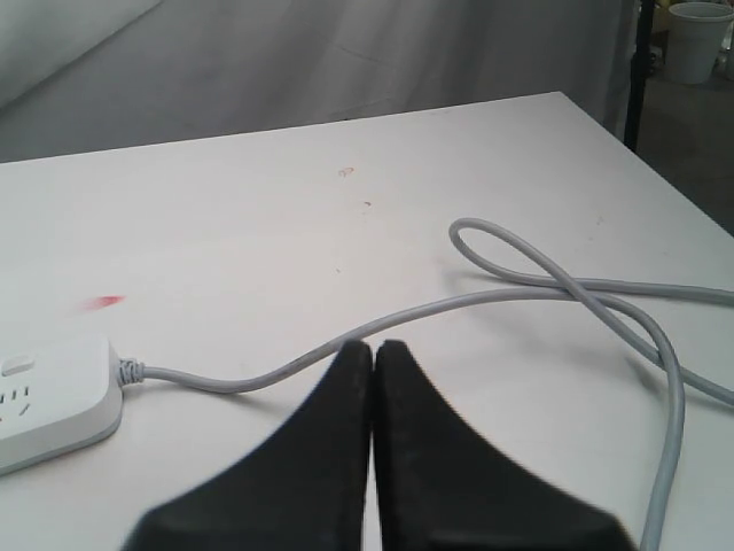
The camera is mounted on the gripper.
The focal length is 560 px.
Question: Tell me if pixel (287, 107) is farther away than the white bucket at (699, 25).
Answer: no

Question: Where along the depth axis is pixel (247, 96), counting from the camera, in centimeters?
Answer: about 93.4 centimeters

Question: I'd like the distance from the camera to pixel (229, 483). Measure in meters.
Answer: about 0.064 meters

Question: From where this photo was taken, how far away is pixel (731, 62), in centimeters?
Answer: about 238.5 centimeters

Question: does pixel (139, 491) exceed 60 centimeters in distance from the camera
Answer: no

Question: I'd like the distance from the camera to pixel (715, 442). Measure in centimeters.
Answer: about 29.6 centimeters

